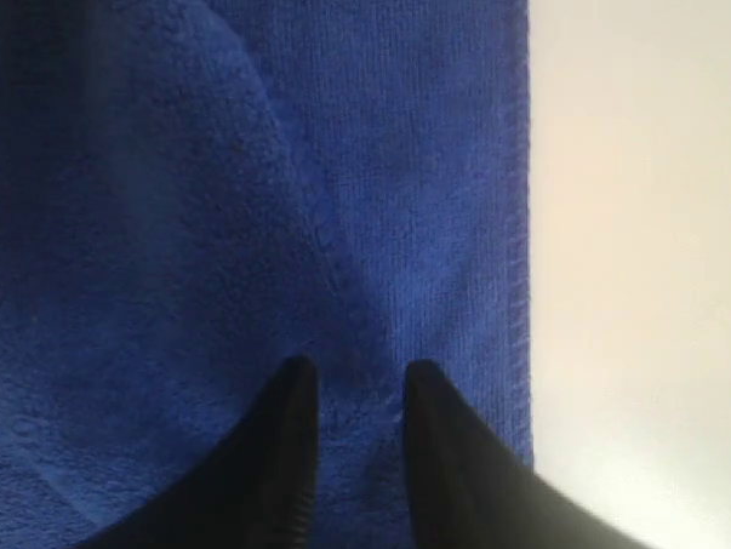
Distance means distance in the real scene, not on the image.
How far from point (x=314, y=35) is point (x=647, y=371)?
0.110 m
Tell me the distance from the viewpoint to point (x=649, y=84).
0.134 m
Distance of point (x=387, y=108) from the lens?
0.120 m
